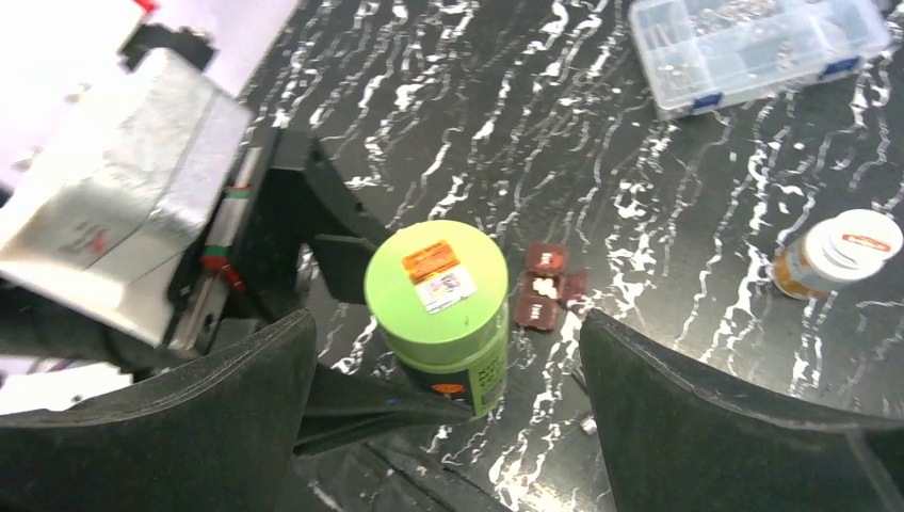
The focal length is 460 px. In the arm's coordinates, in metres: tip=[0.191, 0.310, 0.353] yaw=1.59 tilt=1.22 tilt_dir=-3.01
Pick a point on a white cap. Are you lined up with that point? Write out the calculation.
White cap: pixel (837, 254)
Where the gripper would land if lowered straight down: (447, 320)
Offset right in the picture ≈ 0.223 m
Offset up in the picture ≈ 0.079 m
Picture right, in the arm's axes = (cos(yaw), sin(yaw)) = (cos(1.59), sin(1.59)) = (-0.019, 1.000)
Picture up, in the arm's axes = (-sin(yaw), cos(yaw)) = (-1.000, -0.019)
Move = offset right × picture right + offset up × picture up = 0.223 × (-0.019, 1.000) + 0.079 × (-1.000, -0.019) = (-0.083, 0.221) m
New position = tip + move = (0.191, 0.310) + (-0.083, 0.221) = (0.108, 0.531) m
Length of the move = √((-0.083)² + 0.221²) = 0.236 m
Lined up (within 0.02 m)? 0.236 ≥ 0.02, so no
